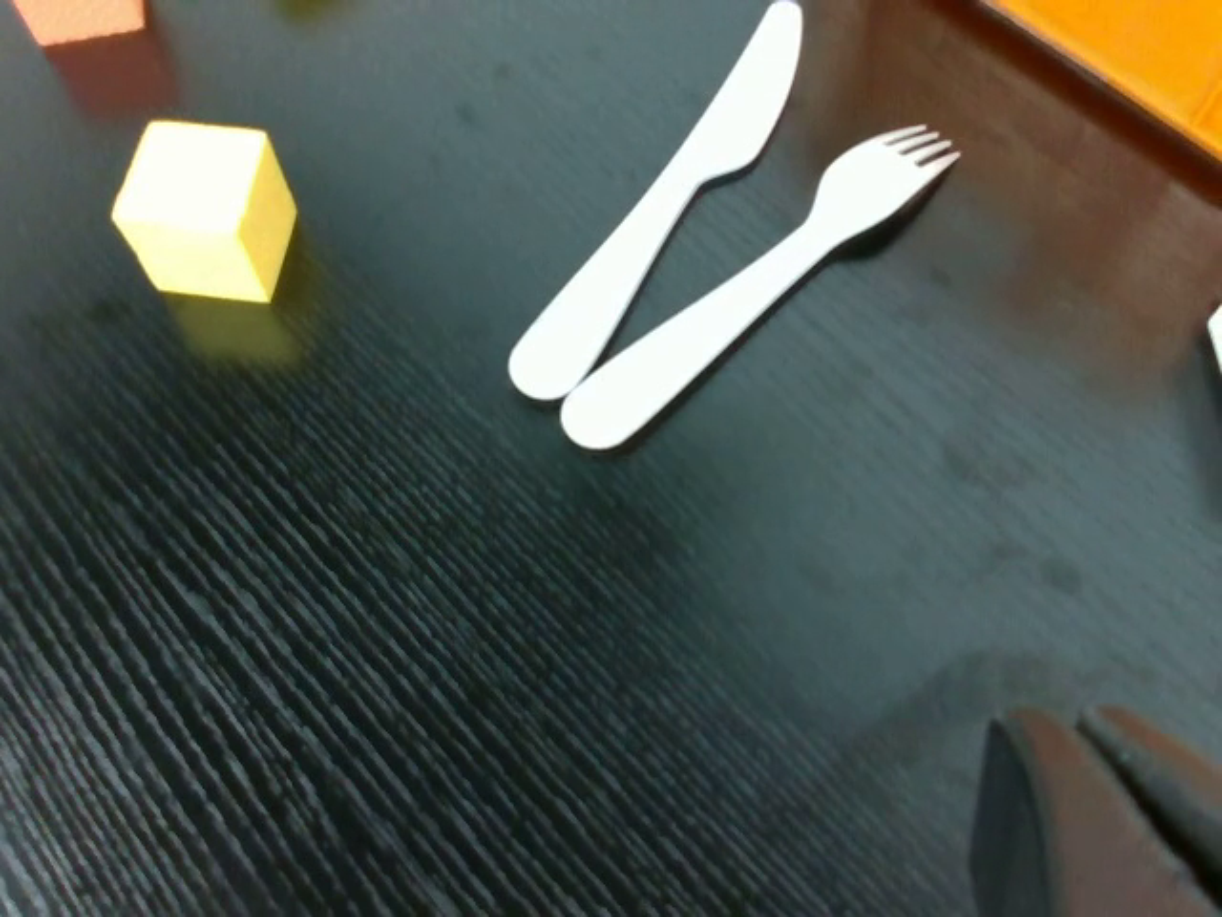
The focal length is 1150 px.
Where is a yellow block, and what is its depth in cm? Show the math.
Location: (205, 211)
Edge pixels: (116, 199), (294, 220)
Apparent span = sqrt((294 - 116)^2 + (220 - 199)^2) = 179 px
Physical span ≈ 5.3 cm
Depth = focal length * physical span / apparent span = 1150 * 5.3 / 179 = 34.1 cm
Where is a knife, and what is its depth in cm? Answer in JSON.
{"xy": [558, 352], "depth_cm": 34.2}
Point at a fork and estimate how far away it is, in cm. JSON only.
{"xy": [875, 176], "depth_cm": 36.6}
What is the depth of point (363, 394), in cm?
33.8
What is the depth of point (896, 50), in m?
0.395
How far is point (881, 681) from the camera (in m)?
0.302
